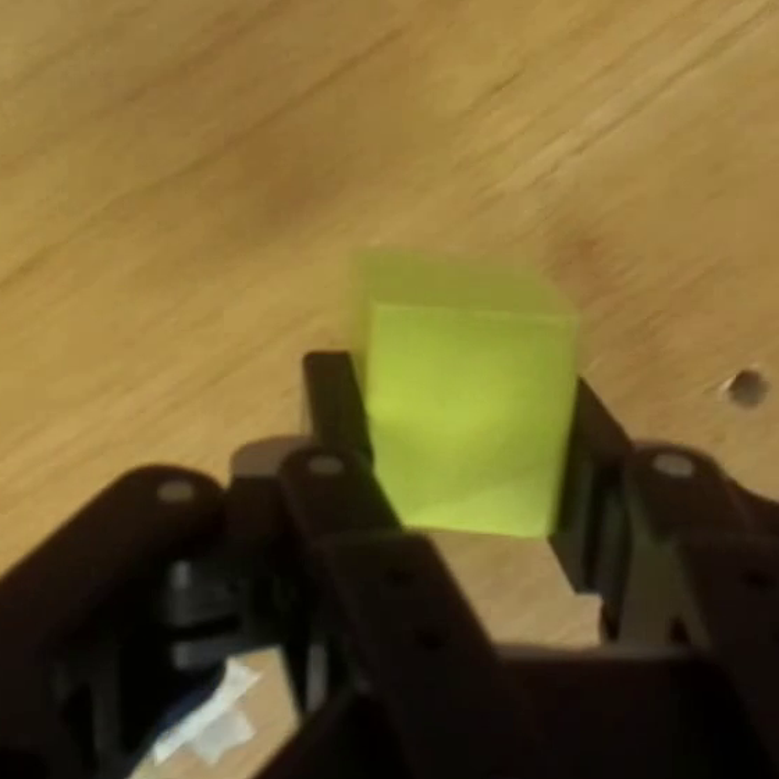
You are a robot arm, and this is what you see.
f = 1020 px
The yellow-green block at (469, 412) sits 0.144m from the camera.
To fit around the yellow-green block at (469, 412), the fingers should spread 0.030m.
